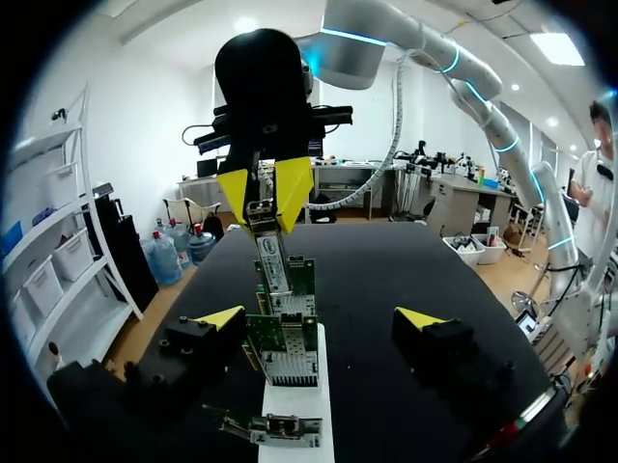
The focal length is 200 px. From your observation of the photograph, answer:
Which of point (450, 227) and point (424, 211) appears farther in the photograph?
point (450, 227)

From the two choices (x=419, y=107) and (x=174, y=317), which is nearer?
(x=174, y=317)

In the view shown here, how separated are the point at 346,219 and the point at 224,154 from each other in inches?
82.79

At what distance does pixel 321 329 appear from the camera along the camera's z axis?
293mm

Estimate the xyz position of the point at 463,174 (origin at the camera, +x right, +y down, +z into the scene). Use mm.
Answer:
(2149, -915, 2341)

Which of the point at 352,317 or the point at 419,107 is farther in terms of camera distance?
the point at 419,107

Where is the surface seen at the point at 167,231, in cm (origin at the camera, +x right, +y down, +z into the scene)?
(-144.4, -4.7, 155.2)

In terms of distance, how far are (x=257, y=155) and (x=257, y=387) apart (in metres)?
0.266

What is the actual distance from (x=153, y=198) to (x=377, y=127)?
3039 mm

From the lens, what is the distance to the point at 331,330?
294mm

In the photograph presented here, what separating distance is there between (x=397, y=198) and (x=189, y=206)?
8.108 ft

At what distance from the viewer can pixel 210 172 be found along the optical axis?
2320 mm

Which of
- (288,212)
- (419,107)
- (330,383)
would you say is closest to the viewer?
(288,212)

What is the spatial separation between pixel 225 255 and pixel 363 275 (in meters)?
0.356

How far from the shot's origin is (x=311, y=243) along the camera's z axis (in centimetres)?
55.7

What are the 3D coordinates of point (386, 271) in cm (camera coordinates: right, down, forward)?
(15.2, 7.9, 43.1)

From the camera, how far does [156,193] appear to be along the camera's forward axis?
175.6 cm

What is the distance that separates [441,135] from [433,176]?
125.9 cm

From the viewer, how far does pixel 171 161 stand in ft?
6.452

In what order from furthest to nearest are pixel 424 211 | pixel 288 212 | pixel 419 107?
pixel 419 107 > pixel 424 211 > pixel 288 212

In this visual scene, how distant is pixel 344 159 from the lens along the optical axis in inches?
106.30

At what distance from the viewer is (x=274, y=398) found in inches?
7.16

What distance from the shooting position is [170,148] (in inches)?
74.72
